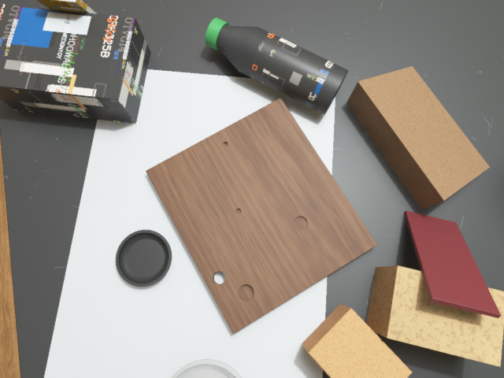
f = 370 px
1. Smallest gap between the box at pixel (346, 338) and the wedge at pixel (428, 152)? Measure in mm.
130
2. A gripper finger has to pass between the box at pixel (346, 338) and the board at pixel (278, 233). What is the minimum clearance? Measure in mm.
29
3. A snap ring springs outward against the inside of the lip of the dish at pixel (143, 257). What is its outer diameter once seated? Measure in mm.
49
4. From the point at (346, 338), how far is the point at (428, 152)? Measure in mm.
193
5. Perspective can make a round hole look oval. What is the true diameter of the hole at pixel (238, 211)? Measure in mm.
6
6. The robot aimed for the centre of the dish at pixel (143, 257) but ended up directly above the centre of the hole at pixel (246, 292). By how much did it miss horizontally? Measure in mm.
105
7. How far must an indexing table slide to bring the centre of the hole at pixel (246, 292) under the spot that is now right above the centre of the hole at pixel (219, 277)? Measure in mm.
29
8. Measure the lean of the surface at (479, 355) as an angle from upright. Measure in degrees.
90
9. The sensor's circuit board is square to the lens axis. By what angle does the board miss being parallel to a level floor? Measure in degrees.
13
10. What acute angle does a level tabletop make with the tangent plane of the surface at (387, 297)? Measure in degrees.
90
